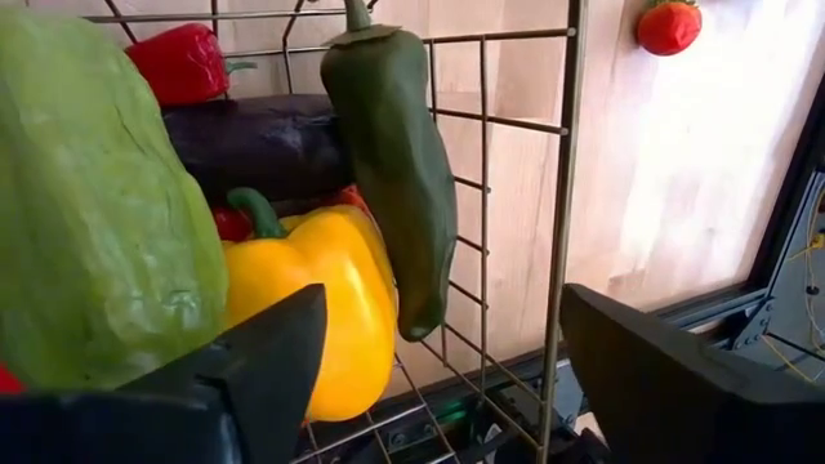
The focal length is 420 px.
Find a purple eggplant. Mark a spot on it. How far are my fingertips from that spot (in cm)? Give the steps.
Where the fingertips would meet: pixel (452, 303), depth ≈ 10.9 cm
Purple eggplant: pixel (258, 142), depth ≈ 16.2 cm
Ahead = object depth − fingertip depth = 16.2 − 10.9 = 5.3 cm
Right of the fingertips ≈ -7.0 cm
Down from the fingertips ≈ -5.3 cm
Straight-line distance = √(ahead² + right² + down²) = √(5.3² + (-7.0)² + (-5.3)²) = 10.3 cm
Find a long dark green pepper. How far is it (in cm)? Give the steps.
Pixel: (392, 163)
Edges: (355, 179), (445, 151)
Size in pixels = √((445 − 355)² + (179 − 151)²) = 94 px
True size ≈ 3.5 cm
Depth = focal length × true size / size in pixels = 420 × 3.5 / 94 = 15.6 cm
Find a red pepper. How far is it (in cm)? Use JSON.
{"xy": [181, 63], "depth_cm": 15.4}
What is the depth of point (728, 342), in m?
0.494
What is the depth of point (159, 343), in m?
0.096
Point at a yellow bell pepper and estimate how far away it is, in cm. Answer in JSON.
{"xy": [356, 309], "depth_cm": 14.2}
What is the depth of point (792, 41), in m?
0.365
